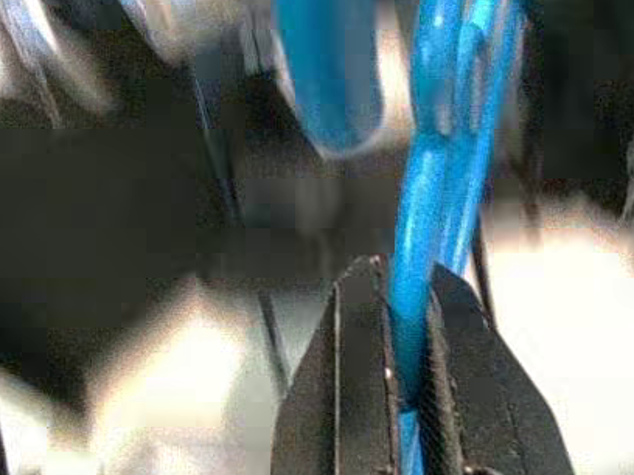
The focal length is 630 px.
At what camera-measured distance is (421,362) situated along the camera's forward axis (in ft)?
0.278

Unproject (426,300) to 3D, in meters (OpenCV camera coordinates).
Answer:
(0.015, 0.009, 0.088)

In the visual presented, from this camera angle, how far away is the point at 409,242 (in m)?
0.092

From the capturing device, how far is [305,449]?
0.072 m

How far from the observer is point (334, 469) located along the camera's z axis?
68 mm

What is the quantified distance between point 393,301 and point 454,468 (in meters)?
0.025

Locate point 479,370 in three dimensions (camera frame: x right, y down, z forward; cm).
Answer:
(2.0, 1.6, 7.8)

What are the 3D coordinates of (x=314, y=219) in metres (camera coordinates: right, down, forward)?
(-0.003, -0.025, 0.855)

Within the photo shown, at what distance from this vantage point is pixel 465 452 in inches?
2.69

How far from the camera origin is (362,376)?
0.077 meters

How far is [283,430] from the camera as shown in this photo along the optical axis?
76 mm

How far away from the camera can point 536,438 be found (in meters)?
0.071

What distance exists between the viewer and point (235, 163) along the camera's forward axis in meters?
0.863
